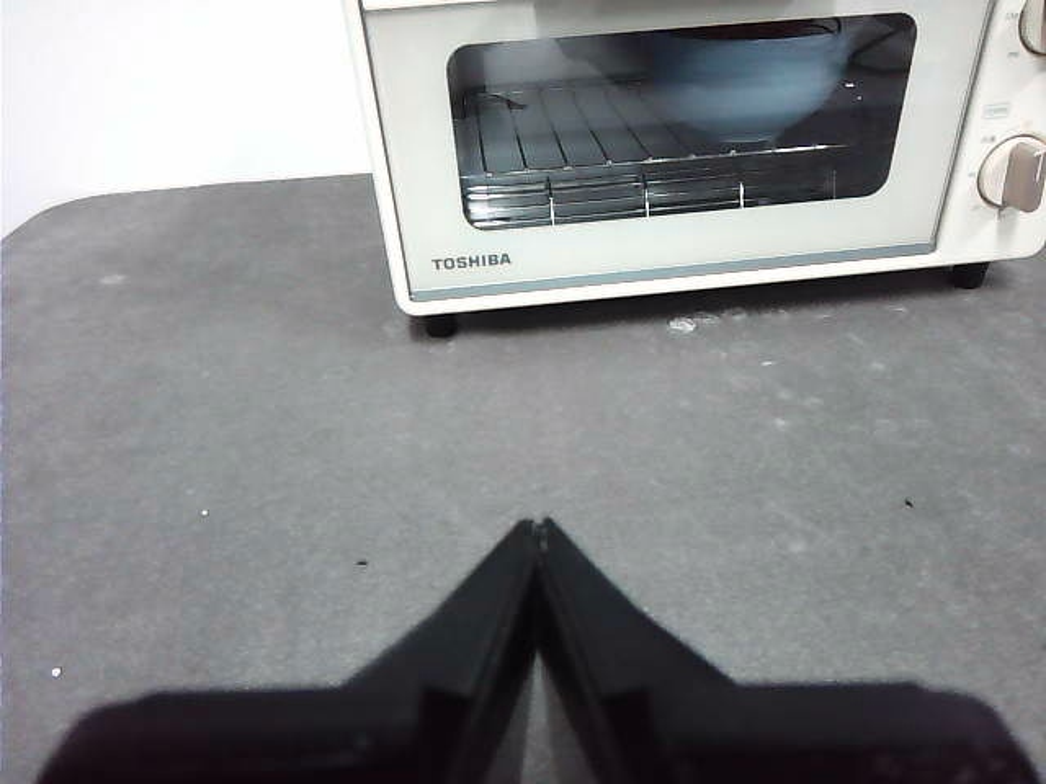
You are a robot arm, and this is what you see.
- If you stood in front of the camera facing into its lens, which hand would be on the side of the blue bowl at (742,90): left or right?
= left
- Which side border of the image, right or left, has more space between it and the blue bowl at (742,90)?
= left
